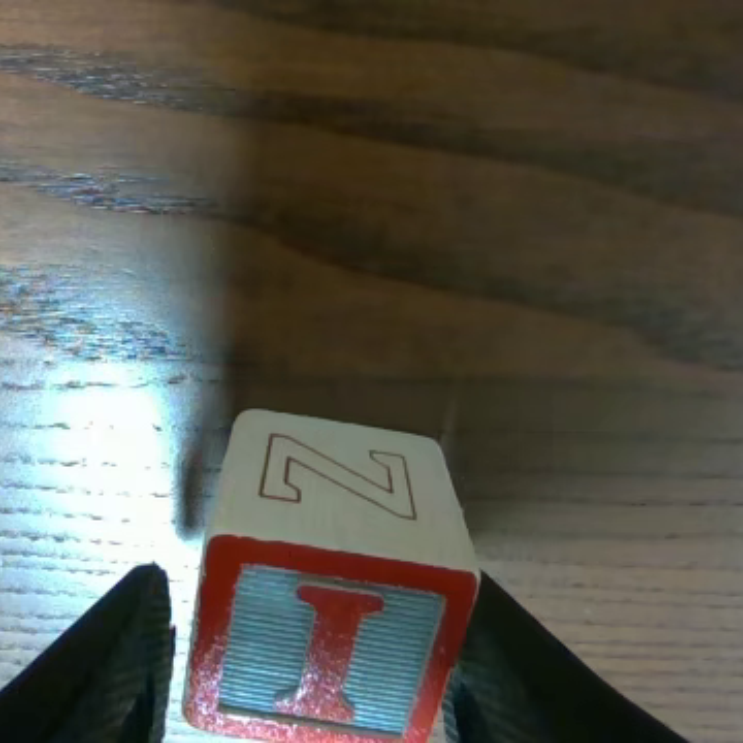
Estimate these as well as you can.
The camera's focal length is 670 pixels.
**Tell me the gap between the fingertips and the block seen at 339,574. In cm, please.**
approx 2.4 cm

